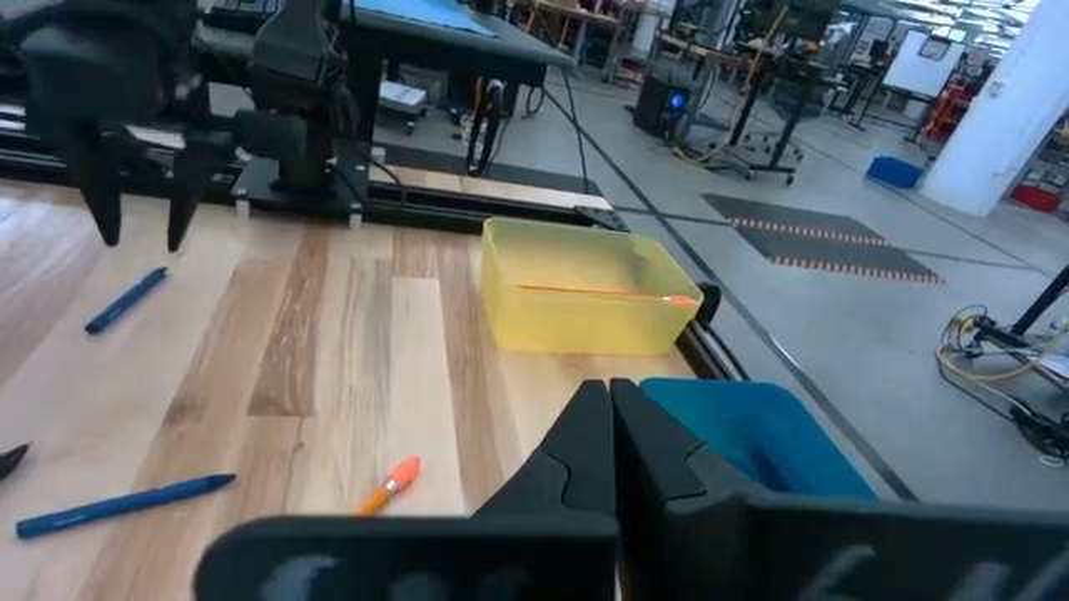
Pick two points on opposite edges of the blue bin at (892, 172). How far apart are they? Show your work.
Physical span ≈ 46.2 cm
Edge pixels: (872, 163), (917, 181)
Span in the image = √((917 − 872)² + (181 − 163)²) = 48 px
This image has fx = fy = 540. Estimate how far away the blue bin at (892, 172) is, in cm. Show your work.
Depth = focal length × physical span ÷ span in the image = 540 × 46.2 ÷ 48 = 519.8 cm
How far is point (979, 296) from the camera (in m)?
3.40
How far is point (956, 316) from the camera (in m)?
2.84
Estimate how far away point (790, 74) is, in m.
4.13
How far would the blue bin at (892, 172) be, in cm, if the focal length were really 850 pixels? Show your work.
Depth = focal length × physical span ÷ span in the image = 850 × 46.2 ÷ 48 = 818.1 cm
